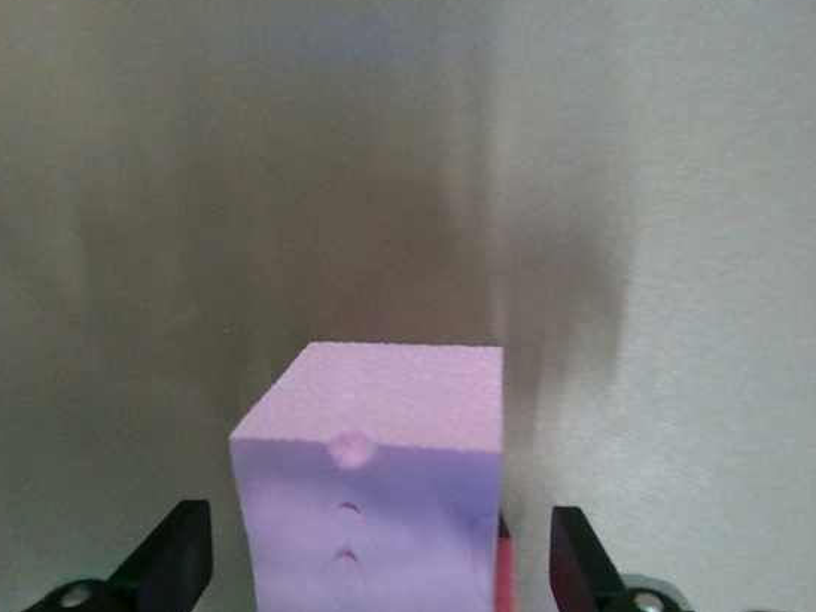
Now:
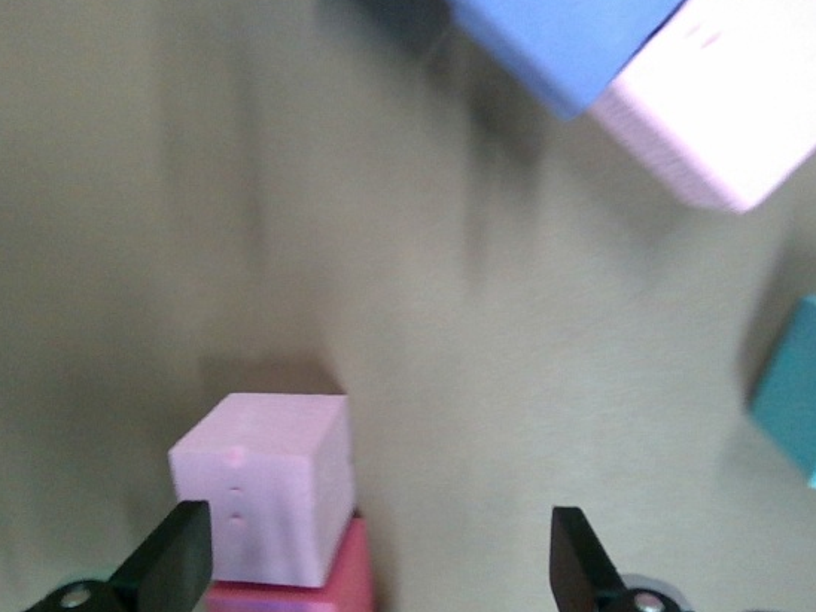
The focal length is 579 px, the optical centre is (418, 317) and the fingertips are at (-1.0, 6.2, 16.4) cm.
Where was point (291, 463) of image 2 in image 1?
[462, 462]
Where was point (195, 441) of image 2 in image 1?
[272, 419]
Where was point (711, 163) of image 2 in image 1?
out of view
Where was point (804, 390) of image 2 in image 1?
out of view
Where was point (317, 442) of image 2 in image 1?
[498, 424]
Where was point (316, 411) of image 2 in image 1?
[468, 371]
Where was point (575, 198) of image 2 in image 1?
out of view
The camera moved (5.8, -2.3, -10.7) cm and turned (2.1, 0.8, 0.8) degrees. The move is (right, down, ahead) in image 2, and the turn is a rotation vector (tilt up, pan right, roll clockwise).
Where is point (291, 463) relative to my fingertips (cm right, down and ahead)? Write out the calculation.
Match in image 1: (462, 462)
Lens distortion: small
Corrected for the turn = (462, 462) rotated by (-2.1, -0.8, -0.8) degrees = (456, 484)
Disparity in x = 456 - 291 = 165 px
Pixels from centre = 456 - 418 = 38 px
Depth = (focal length * move right - pixels from centre * move ahead) / disparity = (579 * 5.8 - 38 * (-10.7)) / 165 = (3358.2 - (-406.6)) / 165 = 3764.8 / 165 = 22.8 cm
Right of the camera = (x - centre x) * depth / focal length = (291 - 418) * 22.8 / 579 = -5.0 cm
Down from the camera = (y - centre y) * depth / focal length = (463 - 317) * 22.8 / 579 = 5.7 cm
Offset = (right, down, depth) - fingertips = (-5.0, 5.7, 22.8) - (-1.0, 6.2, 16.4) = (-4.0, -0.5, 6.4) cm
Is that point where the fingertips would close? no
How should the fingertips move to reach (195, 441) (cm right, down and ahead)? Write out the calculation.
Match in image 1: (272, 419)
Lens distortion: small
Corrected for the turn = (272, 419) rotated by (-2.1, -0.8, -0.8) degrees = (264, 444)
Disparity in x = 264 - 195 = 69 px
Pixels from centre = 264 - 418 = -154 px
Depth = (focal length * move right - pixels from centre * move ahead) / disparity = (579 * 5.8 - (-154) * (-10.7)) / 69 = (3358.2 - 1647.8) / 69 = 1710.4 / 69 = 24.8 cm
Right of the camera = (x - centre x) * depth / focal length = (195 - 418) * 24.8 / 579 = -9.6 cm
Down from the camera = (y - centre y) * depth / focal length = (441 - 317) * 24.8 / 579 = 5.3 cm
Offset = (right, down, depth) - fingertips = (-9.6, 5.3, 24.8) - (-1.0, 6.2, 16.4) = (-8.6, -0.9, 8.4) cm
Is that point where the fingertips would close? no
